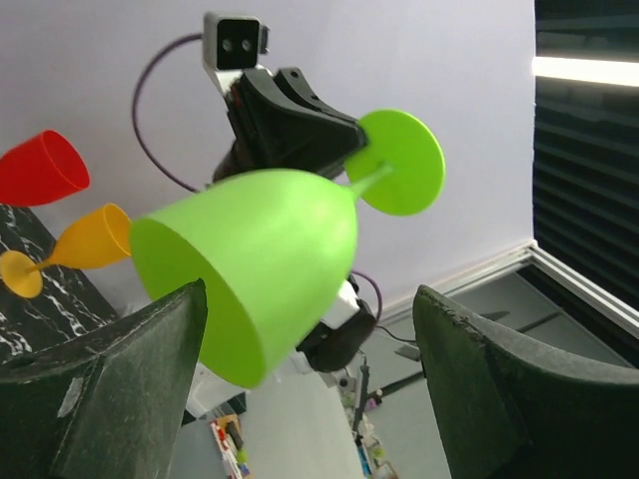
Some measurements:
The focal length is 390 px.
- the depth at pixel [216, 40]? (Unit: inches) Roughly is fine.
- It's roughly 12in from the lens.
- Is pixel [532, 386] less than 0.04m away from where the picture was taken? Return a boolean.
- False
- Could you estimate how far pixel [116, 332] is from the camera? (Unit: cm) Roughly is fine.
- About 9cm from the camera.
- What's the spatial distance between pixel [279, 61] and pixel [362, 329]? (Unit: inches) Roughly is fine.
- Somewhere around 18in.
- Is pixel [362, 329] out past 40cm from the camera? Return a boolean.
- True
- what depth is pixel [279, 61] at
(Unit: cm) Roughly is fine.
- The depth is 64cm.
